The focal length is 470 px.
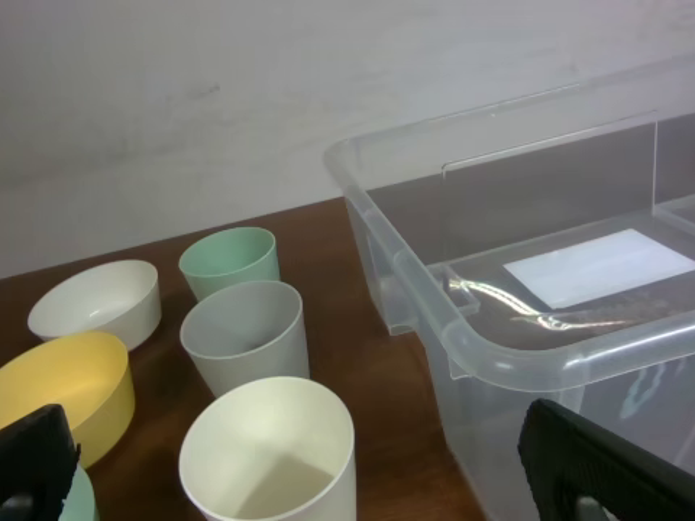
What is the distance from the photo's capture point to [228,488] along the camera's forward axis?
0.745ft

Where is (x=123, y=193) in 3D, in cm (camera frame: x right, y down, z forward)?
(-28.5, -8.6, 57.4)

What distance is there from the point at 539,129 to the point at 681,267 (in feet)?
0.50

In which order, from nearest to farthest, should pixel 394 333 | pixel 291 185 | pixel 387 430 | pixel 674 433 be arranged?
pixel 674 433 < pixel 387 430 < pixel 394 333 < pixel 291 185

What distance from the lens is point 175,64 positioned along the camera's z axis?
0.52 m

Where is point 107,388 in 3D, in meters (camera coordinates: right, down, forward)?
(-0.193, 0.103, 0.360)

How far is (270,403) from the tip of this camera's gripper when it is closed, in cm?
14.9

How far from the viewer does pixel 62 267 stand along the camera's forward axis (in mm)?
589

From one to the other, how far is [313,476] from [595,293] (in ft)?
0.86

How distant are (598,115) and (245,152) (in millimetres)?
379

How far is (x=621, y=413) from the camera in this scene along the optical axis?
0.18 metres

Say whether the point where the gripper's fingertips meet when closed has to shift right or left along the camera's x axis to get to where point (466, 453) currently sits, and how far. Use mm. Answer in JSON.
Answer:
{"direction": "right", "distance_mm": 70}

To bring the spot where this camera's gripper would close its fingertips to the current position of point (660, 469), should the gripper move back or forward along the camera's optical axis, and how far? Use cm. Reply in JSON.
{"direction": "back", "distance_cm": 2.5}

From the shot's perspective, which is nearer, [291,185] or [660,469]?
[660,469]

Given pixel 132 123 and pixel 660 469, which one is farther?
pixel 132 123

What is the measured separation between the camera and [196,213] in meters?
0.61

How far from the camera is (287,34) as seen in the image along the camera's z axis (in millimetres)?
529

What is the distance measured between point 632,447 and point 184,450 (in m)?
0.18

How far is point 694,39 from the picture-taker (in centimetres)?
63.3

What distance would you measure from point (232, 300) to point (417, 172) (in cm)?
18.6

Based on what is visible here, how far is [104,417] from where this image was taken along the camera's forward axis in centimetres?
29.4

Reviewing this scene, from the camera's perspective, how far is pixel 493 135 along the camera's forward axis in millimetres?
394

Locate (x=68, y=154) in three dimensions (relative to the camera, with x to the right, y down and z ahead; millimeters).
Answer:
(-338, -129, 538)

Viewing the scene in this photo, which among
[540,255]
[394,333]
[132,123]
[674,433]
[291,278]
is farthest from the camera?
[132,123]

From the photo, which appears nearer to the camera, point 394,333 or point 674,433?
point 674,433

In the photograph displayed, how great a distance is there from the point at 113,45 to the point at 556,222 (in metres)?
0.50

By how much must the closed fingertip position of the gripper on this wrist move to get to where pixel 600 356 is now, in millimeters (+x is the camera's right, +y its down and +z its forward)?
(84, -6, 50)
